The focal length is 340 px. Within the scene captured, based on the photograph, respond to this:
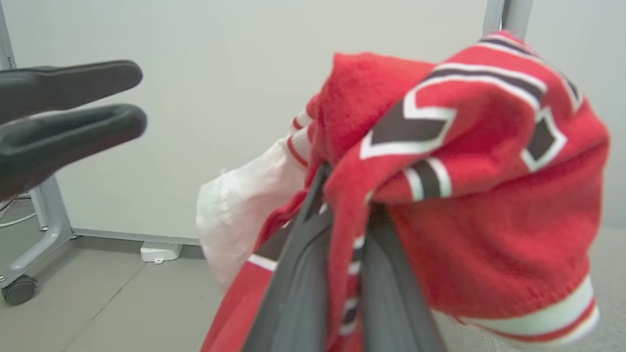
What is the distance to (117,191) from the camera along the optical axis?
85.8 cm

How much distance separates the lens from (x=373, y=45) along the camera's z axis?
60.8cm

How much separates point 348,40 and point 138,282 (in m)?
0.74

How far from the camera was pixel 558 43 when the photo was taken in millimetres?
552

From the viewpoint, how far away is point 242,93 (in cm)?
69.8

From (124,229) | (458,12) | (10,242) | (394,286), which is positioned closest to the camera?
(394,286)

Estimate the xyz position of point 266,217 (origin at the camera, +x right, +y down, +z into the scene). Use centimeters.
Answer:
(-1.7, 1.5, 12.6)

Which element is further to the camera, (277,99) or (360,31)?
(277,99)

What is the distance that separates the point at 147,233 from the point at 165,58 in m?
0.45

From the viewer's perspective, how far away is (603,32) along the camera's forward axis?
0.53 metres

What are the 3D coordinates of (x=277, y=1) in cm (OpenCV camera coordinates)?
(-6.7, -32.2, 60.9)

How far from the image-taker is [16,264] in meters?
0.81

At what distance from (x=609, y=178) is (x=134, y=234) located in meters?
1.12

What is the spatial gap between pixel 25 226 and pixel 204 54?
85.1cm

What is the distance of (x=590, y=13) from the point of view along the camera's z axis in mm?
519

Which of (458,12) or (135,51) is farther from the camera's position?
(135,51)

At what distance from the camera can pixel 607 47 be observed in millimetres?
538
